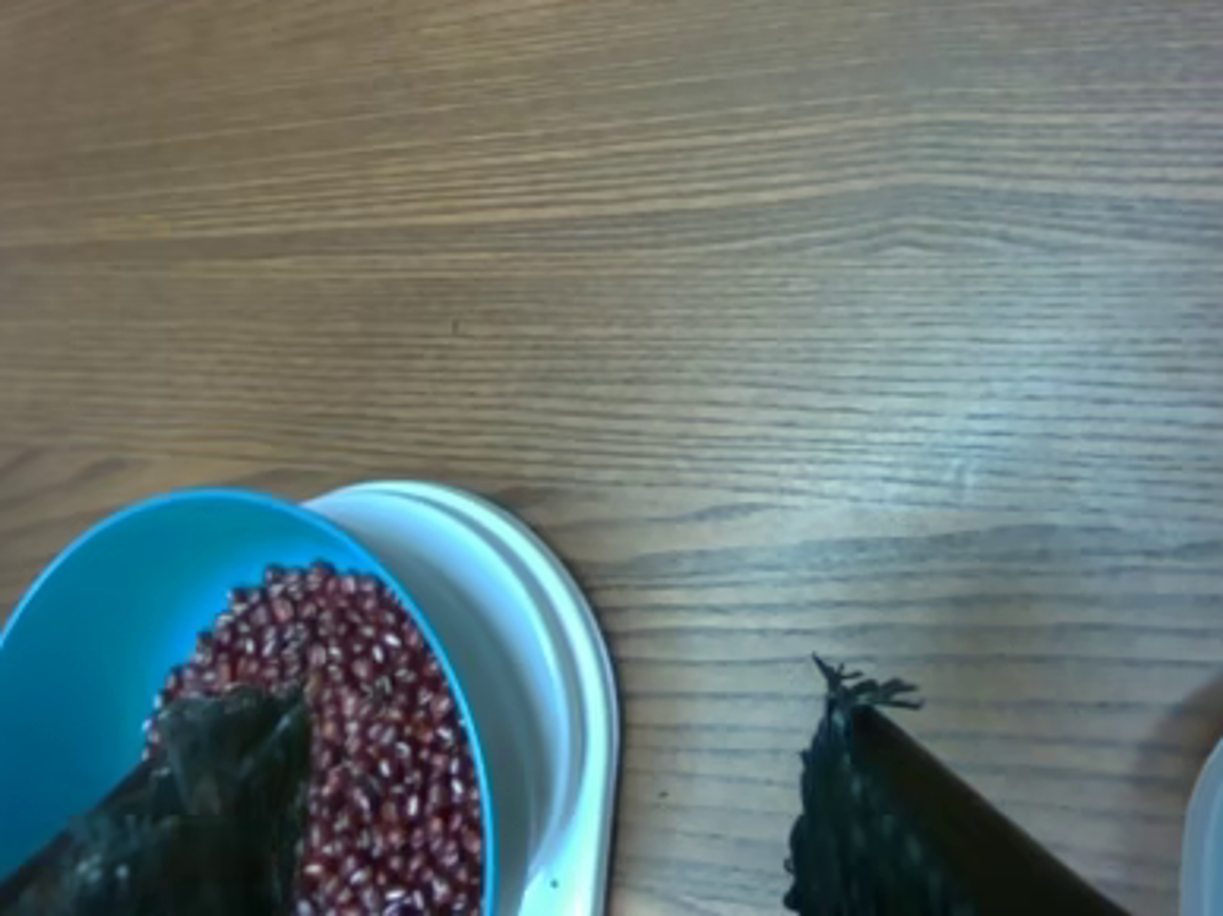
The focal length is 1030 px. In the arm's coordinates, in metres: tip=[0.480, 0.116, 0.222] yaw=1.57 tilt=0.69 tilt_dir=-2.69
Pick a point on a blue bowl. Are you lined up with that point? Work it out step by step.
Blue bowl: at (115, 611)
Spot straight below the gripper: (831, 613)
Error right in the image ≈ -0.200 m
Error up in the image ≈ -0.001 m
Image right, in the arm's axes = (cos(yaw), sin(yaw)) = (cos(1.57), sin(1.57)) = (0.001, 1.000)
Image up, in the arm's axes = (-sin(yaw), cos(yaw)) = (-1.000, 0.001)
Move = error right × image right + error up × image up = -0.200 × (0.001, 1.000) + (-0.001) × (-1.000, 0.001) = (0.001, -0.200) m
New position = tip + move = (0.480, 0.116) + (0.001, -0.200) = (0.481, -0.084) m
Distance to move = √(0.001² + (-0.200)²) = 0.200 m
Lined up (within 0.02 m)? 0.200 ≥ 0.02, so no
